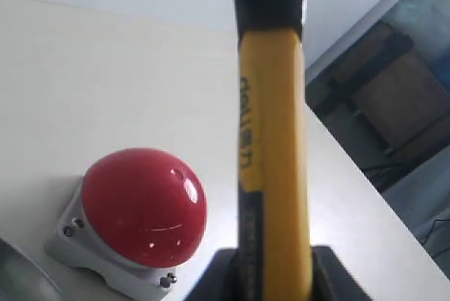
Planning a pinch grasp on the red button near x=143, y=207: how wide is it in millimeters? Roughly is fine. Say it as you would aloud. Eighty-five millimetres.
